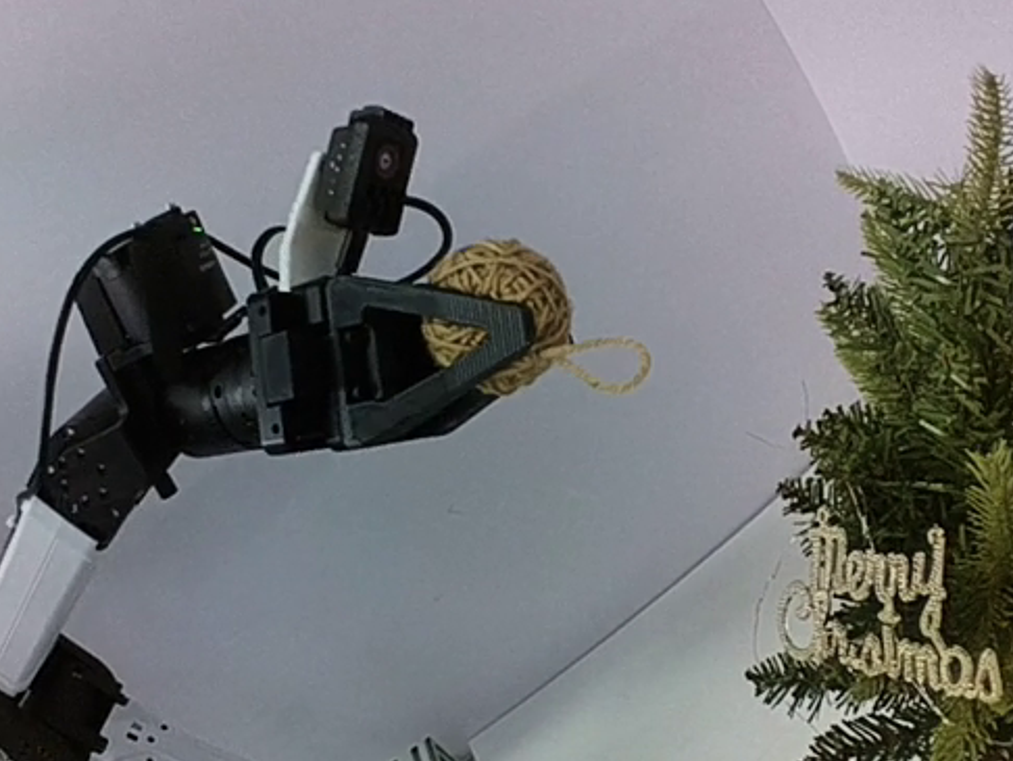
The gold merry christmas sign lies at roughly 22.7 centimeters from the camera.
